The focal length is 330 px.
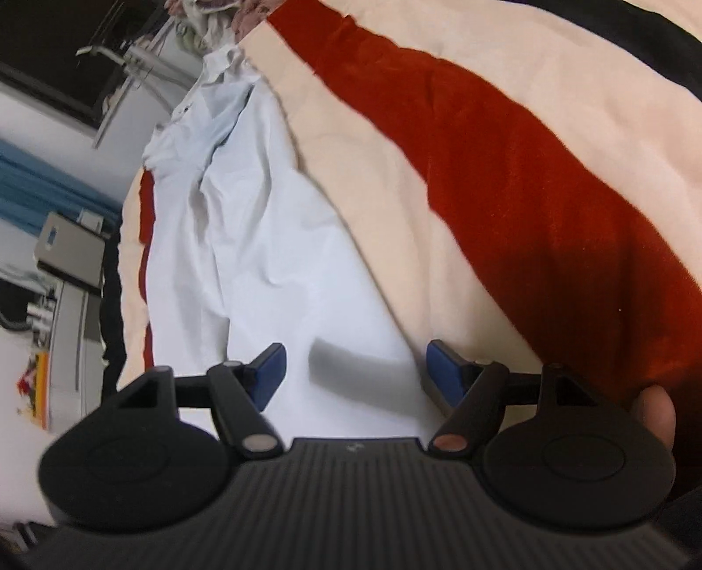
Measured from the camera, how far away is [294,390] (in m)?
0.191

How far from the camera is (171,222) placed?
38.2 cm

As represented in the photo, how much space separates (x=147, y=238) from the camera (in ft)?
1.487

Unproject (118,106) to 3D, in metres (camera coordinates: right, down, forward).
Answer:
(-1.254, -0.874, 1.209)

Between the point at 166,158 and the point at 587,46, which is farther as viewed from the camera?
the point at 166,158

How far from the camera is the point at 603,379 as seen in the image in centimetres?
10.6

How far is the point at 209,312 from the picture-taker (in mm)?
279

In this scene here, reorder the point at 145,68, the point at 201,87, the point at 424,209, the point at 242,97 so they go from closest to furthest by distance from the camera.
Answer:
1. the point at 424,209
2. the point at 242,97
3. the point at 201,87
4. the point at 145,68

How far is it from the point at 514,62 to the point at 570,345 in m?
0.192

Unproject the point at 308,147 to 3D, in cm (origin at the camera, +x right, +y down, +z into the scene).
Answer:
(-4.0, -10.4, 25.8)

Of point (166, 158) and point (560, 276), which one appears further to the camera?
point (166, 158)

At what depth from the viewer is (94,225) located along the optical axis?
1384mm

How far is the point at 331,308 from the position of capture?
190 mm

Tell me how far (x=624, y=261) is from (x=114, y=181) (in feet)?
7.041

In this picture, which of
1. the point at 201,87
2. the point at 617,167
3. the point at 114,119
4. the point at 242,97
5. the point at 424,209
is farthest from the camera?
the point at 114,119

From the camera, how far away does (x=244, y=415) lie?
0.217 feet

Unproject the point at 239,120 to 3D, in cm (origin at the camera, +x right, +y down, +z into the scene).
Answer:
(-14.1, -18.3, 34.5)

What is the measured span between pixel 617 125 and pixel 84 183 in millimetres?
2201

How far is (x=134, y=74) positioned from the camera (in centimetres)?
95.8

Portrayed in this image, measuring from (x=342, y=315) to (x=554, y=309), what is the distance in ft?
0.372

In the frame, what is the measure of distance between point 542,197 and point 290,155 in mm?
195

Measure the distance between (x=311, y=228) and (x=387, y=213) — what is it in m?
0.052

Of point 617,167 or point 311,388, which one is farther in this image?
point 311,388
